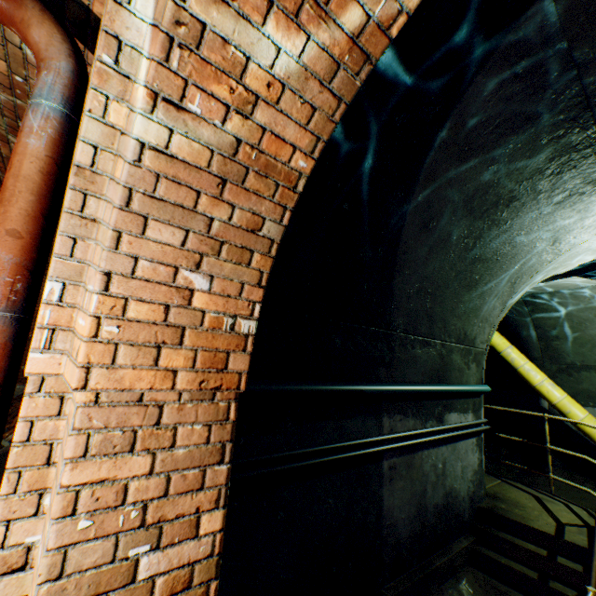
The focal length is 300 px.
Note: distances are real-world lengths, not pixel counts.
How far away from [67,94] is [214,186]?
39.0 inches

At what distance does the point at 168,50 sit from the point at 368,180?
1695 mm

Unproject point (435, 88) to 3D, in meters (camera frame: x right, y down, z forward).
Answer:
(0.91, -1.38, 1.97)

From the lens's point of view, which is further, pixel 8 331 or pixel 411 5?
pixel 8 331

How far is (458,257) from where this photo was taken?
3.46 meters

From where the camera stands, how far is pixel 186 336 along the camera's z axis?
4.26ft

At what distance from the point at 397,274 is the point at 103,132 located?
104 inches

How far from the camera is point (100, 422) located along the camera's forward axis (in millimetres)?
1119

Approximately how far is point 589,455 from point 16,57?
11.4 m

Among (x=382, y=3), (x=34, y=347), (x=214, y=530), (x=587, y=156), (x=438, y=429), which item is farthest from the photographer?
(x=438, y=429)

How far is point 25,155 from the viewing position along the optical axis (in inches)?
52.9

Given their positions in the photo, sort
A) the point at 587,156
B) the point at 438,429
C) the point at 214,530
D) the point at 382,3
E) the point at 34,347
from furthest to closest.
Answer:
the point at 438,429, the point at 587,156, the point at 214,530, the point at 34,347, the point at 382,3

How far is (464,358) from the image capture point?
4.41 meters

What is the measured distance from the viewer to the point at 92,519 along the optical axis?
3.52 ft

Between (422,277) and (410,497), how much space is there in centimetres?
248

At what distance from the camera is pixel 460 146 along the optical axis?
238 centimetres

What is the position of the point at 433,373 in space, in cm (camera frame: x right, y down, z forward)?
(176, 99, 388)

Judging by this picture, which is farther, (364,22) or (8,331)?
(8,331)

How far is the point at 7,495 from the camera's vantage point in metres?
1.15

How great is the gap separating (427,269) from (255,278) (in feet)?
8.17

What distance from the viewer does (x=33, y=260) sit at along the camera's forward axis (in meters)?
1.32

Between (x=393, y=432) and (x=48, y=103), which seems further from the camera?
(x=393, y=432)

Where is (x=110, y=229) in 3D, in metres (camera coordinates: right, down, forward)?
(-0.68, -0.25, 1.08)
